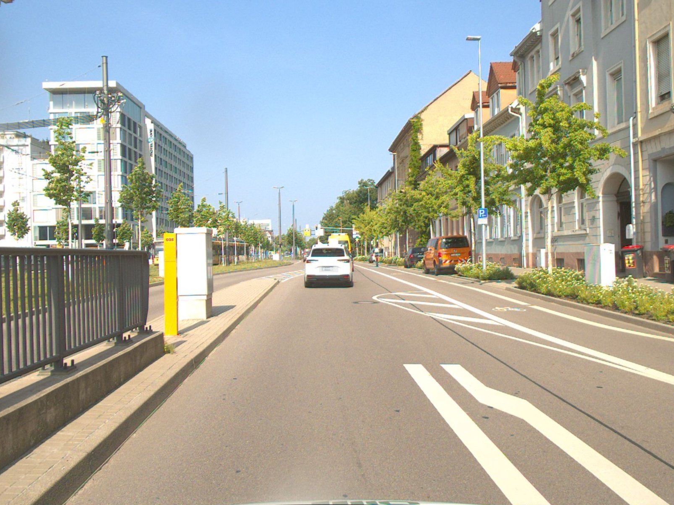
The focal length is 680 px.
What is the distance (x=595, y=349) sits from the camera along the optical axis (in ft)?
35.1

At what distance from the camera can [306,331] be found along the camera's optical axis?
12.9 metres

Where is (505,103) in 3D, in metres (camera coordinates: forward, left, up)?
(42.91, -10.62, 8.95)

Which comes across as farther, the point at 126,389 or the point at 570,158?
the point at 570,158

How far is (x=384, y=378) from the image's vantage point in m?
8.36

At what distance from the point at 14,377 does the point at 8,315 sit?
1.40 feet

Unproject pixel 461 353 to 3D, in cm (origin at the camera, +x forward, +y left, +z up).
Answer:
(1038, -190, -147)

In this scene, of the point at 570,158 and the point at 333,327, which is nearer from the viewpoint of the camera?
the point at 333,327

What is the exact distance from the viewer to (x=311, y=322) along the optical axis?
14435mm

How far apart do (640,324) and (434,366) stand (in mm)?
6814

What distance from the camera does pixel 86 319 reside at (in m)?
6.37

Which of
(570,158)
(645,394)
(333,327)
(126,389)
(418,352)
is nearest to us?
(126,389)

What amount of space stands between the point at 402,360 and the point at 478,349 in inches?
65.8

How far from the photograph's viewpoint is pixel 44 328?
5.34 meters

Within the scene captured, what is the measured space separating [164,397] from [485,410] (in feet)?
10.5

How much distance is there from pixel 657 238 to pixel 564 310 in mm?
7991

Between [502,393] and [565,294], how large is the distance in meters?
12.4

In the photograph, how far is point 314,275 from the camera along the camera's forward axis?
24631mm

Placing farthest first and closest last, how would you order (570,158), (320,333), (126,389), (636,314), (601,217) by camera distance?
(601,217) > (570,158) > (636,314) > (320,333) > (126,389)

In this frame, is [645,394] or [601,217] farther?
[601,217]

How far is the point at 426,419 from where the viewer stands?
252 inches

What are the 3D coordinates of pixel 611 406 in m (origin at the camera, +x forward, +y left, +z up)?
(6.94, -2.78, -1.49)

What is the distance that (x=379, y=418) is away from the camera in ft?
21.1
